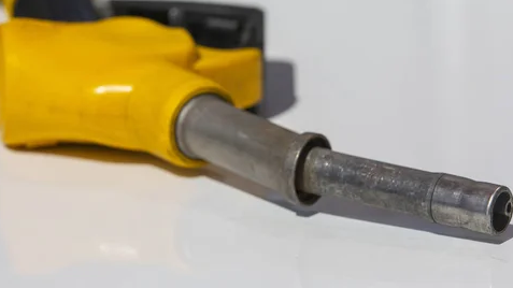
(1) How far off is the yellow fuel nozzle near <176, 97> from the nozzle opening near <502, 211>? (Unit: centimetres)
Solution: Approximately 20.3 centimetres
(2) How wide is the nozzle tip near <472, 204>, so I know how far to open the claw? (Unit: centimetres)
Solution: Approximately 2.5 centimetres
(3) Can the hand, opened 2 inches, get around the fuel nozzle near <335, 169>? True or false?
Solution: True
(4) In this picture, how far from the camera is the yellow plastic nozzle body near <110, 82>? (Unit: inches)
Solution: Approximately 35.8 inches
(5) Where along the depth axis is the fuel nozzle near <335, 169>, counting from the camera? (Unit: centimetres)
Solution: Approximately 83.2 centimetres
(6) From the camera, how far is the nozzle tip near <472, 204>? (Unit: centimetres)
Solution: Approximately 79.8 centimetres
